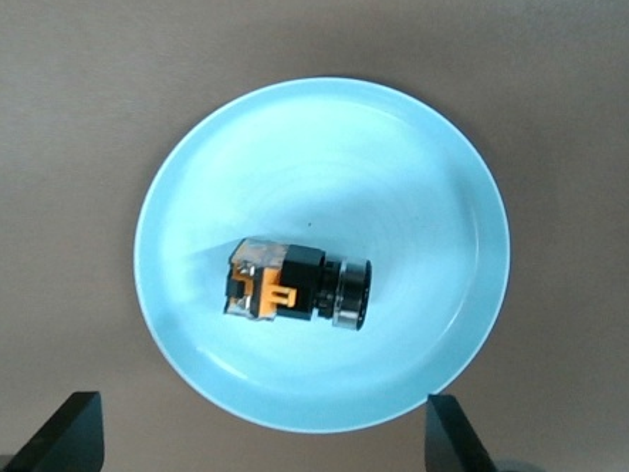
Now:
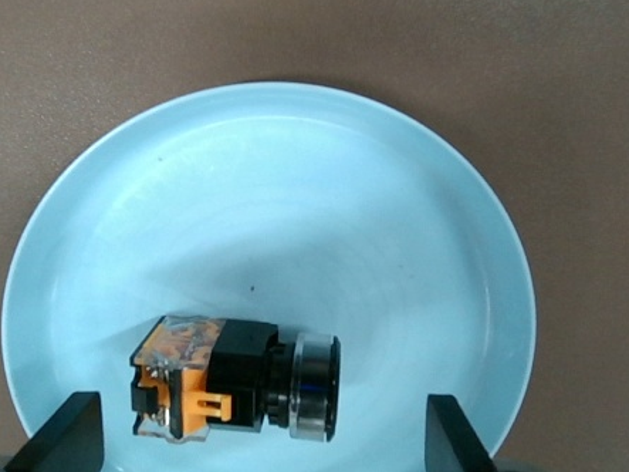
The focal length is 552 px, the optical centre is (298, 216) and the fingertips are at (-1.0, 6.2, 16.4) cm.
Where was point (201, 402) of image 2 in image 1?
[274, 293]
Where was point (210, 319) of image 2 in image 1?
[278, 243]
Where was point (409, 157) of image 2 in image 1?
[432, 140]
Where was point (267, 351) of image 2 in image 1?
[322, 264]
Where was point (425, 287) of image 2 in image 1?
[433, 235]
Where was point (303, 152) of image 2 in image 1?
[356, 129]
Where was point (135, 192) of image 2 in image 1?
[235, 147]
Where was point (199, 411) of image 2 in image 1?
[272, 299]
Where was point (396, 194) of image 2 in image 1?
[420, 166]
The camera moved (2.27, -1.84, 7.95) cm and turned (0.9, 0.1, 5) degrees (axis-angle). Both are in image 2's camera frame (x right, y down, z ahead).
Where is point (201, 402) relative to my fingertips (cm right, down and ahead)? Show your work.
In image 1: (274, 293)
Lens distortion: small
Corrected for the turn = (274, 293) rotated by (-0.9, -0.1, -5) degrees = (280, 304)
Shift in y = 304 - 402 = -98 px
Pixels from centre = 304 - 216 = 88 px
Depth = (focal length * move down - pixels from centre * move ahead) / shift = (552 * (-1.84) - 88 * 7.95) / (-98) = (-1015.68 - 699.6) / (-98) = -1715.28 / (-98) = 17.5 cm
Right of the camera = (x - centre x) * depth / focal length = (201 - 298) * 17.5 / 552 = -3.1 cm
Down from the camera = (y - centre y) * depth / focal length = (402 - 216) * 17.5 / 552 = 5.9 cm
From the fingertips = (right, down, depth) - fingertips = (-3.1, 5.9, 17.5) - (-1.0, 6.2, 16.4) = (-2.1, -0.3, 1.1) cm
If I closed now, would that point be between the fingertips? maybe
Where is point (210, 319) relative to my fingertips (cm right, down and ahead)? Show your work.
In image 1: (278, 243)
Lens distortion: small
Corrected for the turn = (278, 243) rotated by (-0.9, -0.1, -5) degrees = (280, 253)
Shift in x = 280 - 210 = 70 px
Pixels from centre = 280 - 298 = -18 px
Depth = (focal length * move right - pixels from centre * move ahead) / shift = (552 * 2.27 - (-18) * 7.95) / 70 = (1253.04 - (-143.1)) / 70 = 1396.14 / 70 = 19.9 cm
Right of the camera = (x - centre x) * depth / focal length = (210 - 298) * 19.9 / 552 = -3.2 cm
Down from the camera = (y - centre y) * depth / focal length = (319 - 216) * 19.9 / 552 = 3.7 cm
From the fingertips = (right, down, depth) - fingertips = (-3.2, 3.7, 19.9) - (-1.0, 6.2, 16.4) = (-2.2, -2.5, 3.5) cm
If I closed now, would that point be between the fingertips? no
